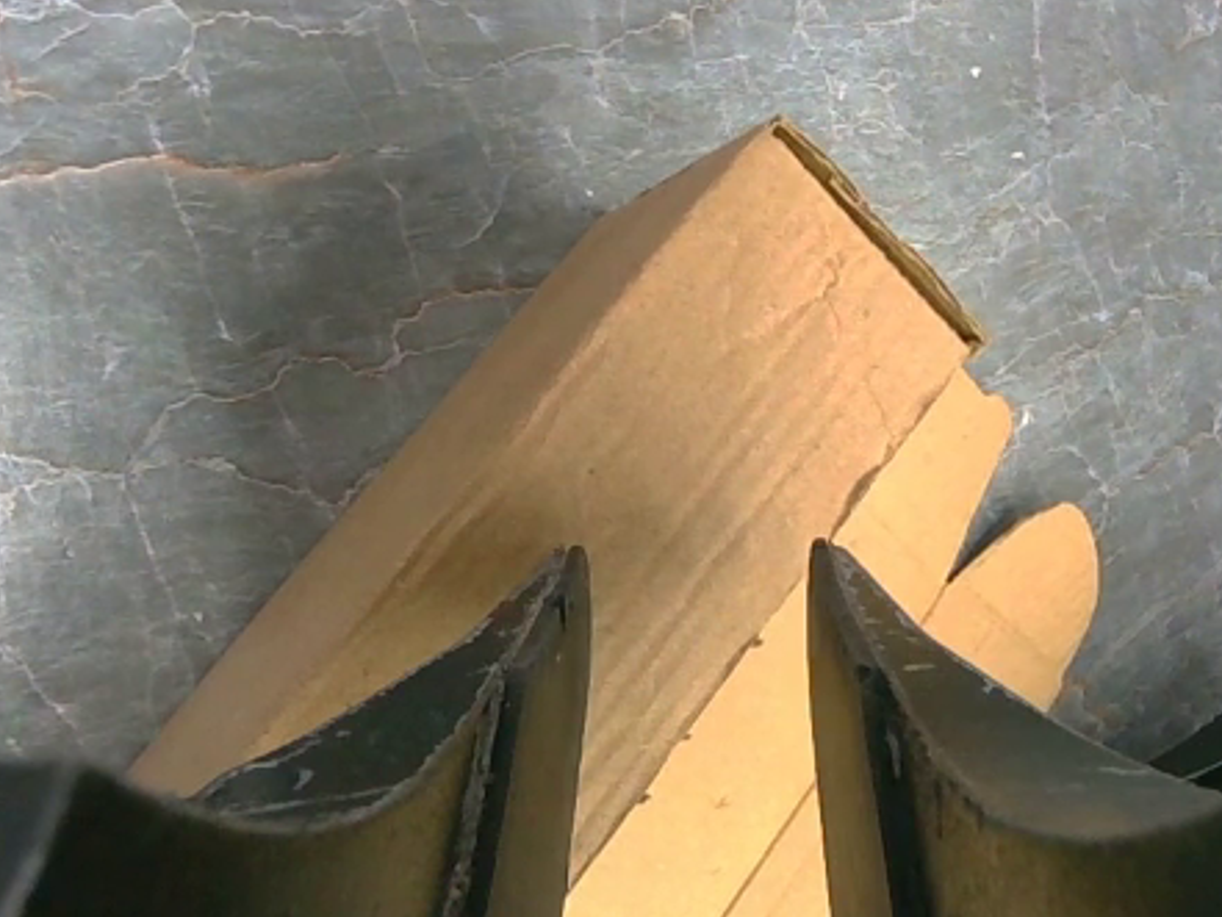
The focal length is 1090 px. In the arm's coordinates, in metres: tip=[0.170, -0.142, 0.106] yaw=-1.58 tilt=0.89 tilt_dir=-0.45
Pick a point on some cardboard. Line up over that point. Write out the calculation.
Cardboard: pixel (683, 414)
Spot straight below the gripper: (651, 561)
Gap right in the picture ~ 0.006 m
Gap up in the picture ~ 0.022 m
Picture right, in the arm's axes = (cos(yaw), sin(yaw)) = (cos(-1.58), sin(-1.58)) = (-0.009, -1.000)
Picture up, in the arm's axes = (-sin(yaw), cos(yaw)) = (1.000, -0.009)
Move = gap right * picture right + gap up * picture up = 0.006 * (-0.009, -1.000) + 0.022 * (1.000, -0.009) = (0.022, -0.006) m
New position = tip + move = (0.170, -0.142) + (0.022, -0.006) = (0.192, -0.148) m
Length of the move = sqrt(0.022**2 + (-0.006)**2) = 0.023 m
Lined up already (within 0.02 m)? 0.023 >= 0.02, so no
